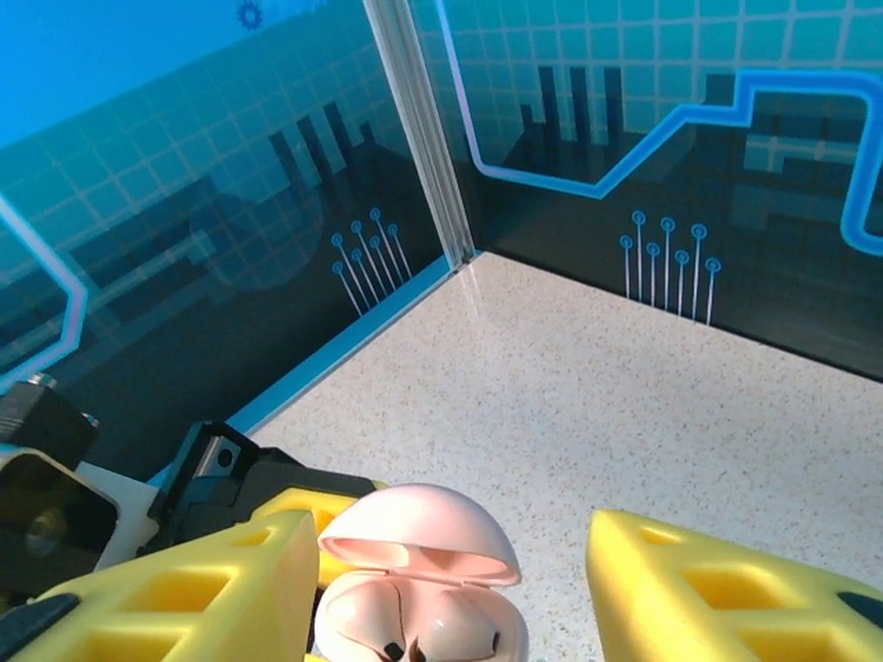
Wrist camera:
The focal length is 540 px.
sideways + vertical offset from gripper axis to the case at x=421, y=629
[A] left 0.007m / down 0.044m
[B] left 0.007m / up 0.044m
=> [A] left 0.007m / down 0.044m
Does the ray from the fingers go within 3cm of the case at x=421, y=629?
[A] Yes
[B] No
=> [B] No
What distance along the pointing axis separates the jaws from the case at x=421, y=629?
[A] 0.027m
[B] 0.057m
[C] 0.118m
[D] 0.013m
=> [D] 0.013m
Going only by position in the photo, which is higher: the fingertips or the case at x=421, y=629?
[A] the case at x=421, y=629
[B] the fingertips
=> [B] the fingertips
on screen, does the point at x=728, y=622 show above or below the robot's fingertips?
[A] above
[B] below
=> [B] below
